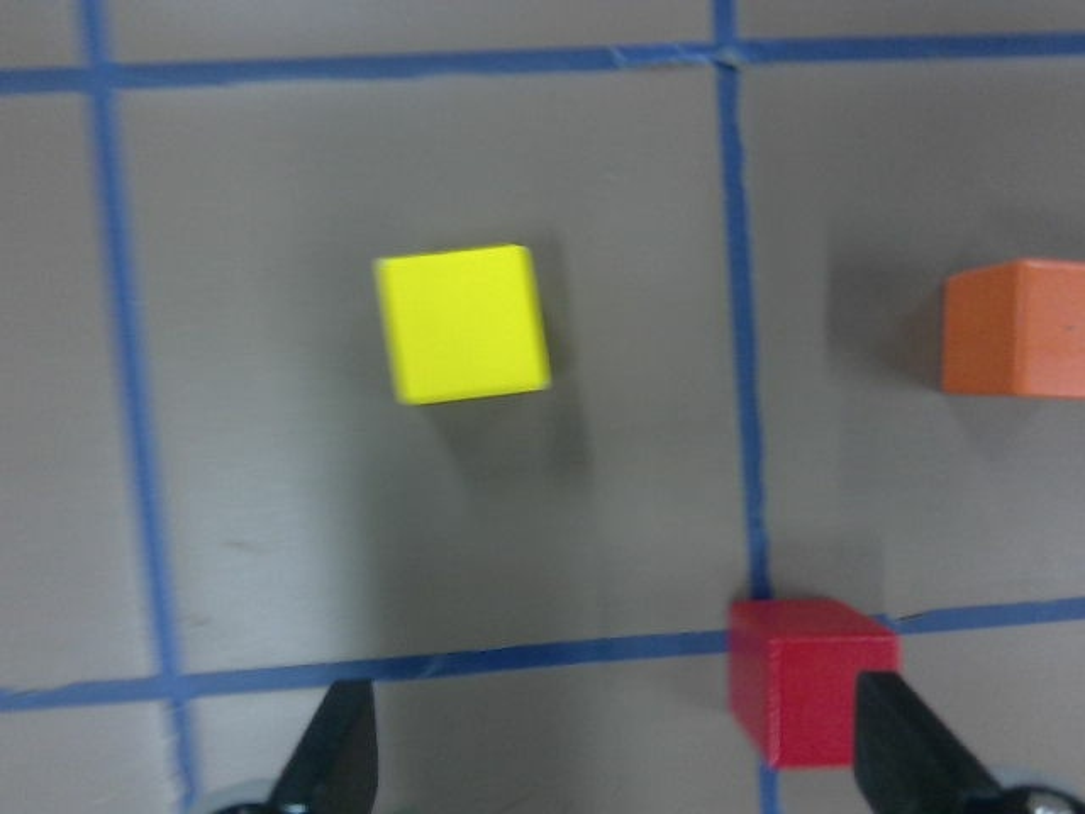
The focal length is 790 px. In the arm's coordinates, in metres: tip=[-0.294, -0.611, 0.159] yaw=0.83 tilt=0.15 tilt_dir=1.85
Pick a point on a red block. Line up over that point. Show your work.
Red block: at (801, 652)
Going straight down, the gripper lands at: (550, 557)
Gap right in the picture ~ 0.087 m
Gap up in the picture ~ -0.028 m
Picture right, in the arm's axes = (cos(yaw), sin(yaw)) = (cos(0.83), sin(0.83)) = (0.675, 0.738)
Picture up, in the arm's axes = (-sin(yaw), cos(yaw)) = (-0.738, 0.675)
Move = gap right * picture right + gap up * picture up = 0.087 * (0.675, 0.738) + (-0.028) * (-0.738, 0.675) = (0.079, 0.045) m
Goal = tip + move = (-0.294, -0.611) + (0.079, 0.045) = (-0.215, -0.566) m
Distance to move = sqrt(0.079**2 + 0.045**2) = 0.091 m
Lined up before moving (within 0.02 m)? 0.091 >= 0.02, so no
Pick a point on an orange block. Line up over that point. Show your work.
Orange block: at (1014, 314)
Going straight down, the gripper lands at: (550, 557)
Gap right in the picture ~ 0.165 m
Gap up in the picture ~ 0.092 m
Picture right, in the arm's axes = (cos(yaw), sin(yaw)) = (cos(0.83), sin(0.83)) = (0.675, 0.738)
Picture up, in the arm's axes = (-sin(yaw), cos(yaw)) = (-0.738, 0.675)
Move = gap right * picture right + gap up * picture up = 0.165 * (0.675, 0.738) + 0.092 * (-0.738, 0.675) = (0.043, 0.184) m
Goal = tip + move = (-0.294, -0.611) + (0.043, 0.184) = (-0.251, -0.427) m
Distance to move = sqrt(0.043**2 + 0.184**2) = 0.189 m
Lined up before moving (within 0.02 m)? 0.189 >= 0.02, so no
